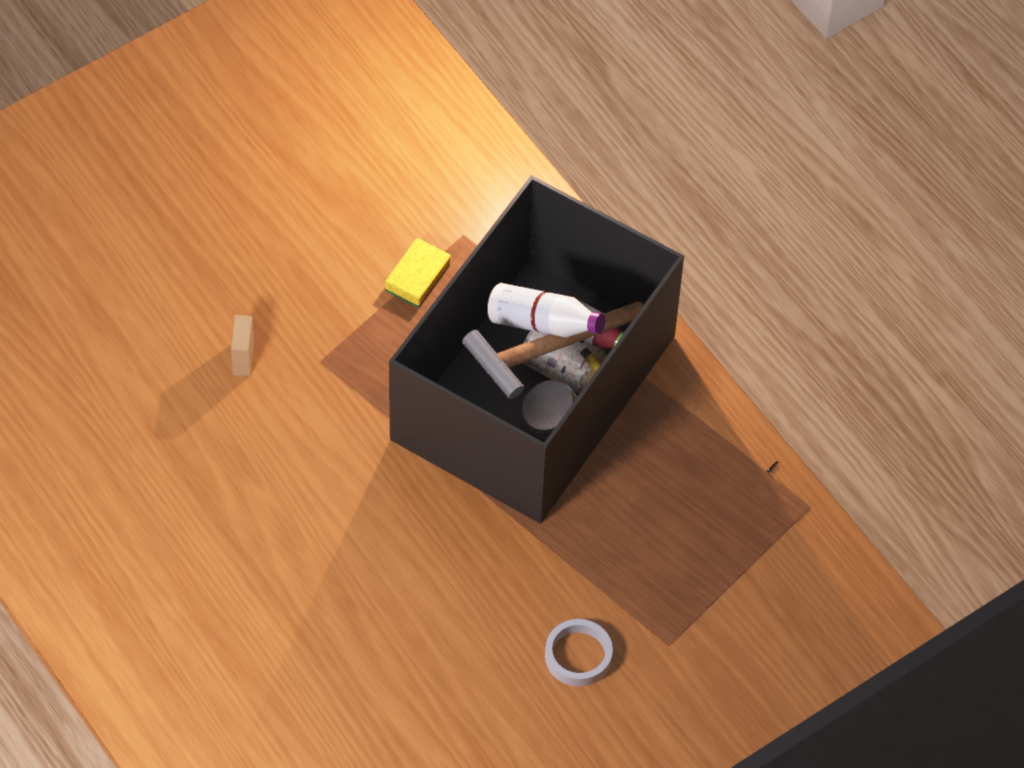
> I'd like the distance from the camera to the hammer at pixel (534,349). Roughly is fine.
507 centimeters.
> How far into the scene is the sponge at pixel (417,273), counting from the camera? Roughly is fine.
533 centimeters.
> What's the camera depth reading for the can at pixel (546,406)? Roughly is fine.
519 centimeters.
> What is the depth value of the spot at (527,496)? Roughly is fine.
510 centimeters.
